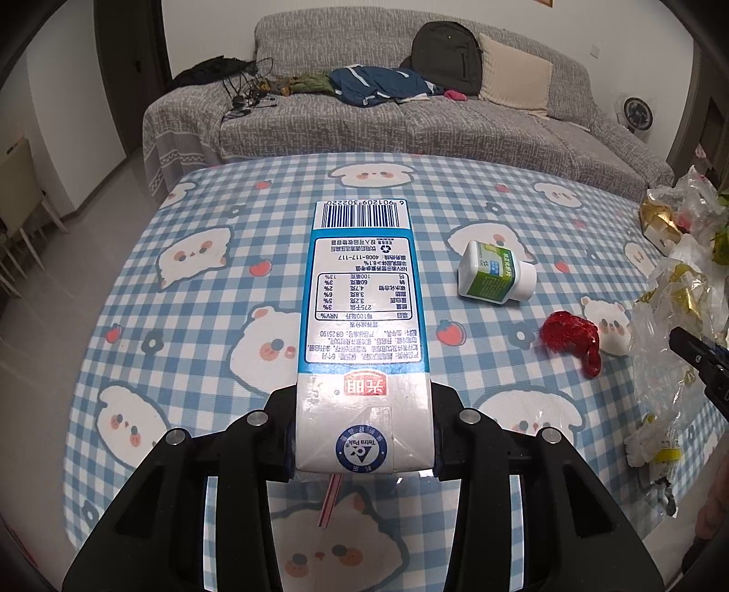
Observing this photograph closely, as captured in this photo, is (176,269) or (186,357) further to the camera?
(176,269)

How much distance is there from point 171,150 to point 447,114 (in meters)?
0.949

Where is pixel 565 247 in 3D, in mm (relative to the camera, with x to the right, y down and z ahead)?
(274, -70, 302)

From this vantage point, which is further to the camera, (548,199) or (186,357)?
(548,199)

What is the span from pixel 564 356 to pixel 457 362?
11.5cm

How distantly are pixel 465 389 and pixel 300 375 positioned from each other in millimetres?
158

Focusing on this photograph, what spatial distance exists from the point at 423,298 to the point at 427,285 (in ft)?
0.054

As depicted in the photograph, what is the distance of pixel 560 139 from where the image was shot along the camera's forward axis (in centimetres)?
80.2

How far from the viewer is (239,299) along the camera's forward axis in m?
0.244

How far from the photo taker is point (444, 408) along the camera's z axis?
83 millimetres

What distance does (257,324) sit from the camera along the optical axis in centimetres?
22.9

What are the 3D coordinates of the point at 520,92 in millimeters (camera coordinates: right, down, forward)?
(770, -1005, 919)

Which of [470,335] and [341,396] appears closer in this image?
[341,396]

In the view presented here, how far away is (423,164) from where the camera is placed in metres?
0.405

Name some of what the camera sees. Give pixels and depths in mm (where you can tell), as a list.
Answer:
- thin straw [331,501]
- blue-and-white milk carton [362,319]: 91 mm

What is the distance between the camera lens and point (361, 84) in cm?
80.6

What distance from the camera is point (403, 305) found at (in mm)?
94

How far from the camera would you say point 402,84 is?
85.8cm
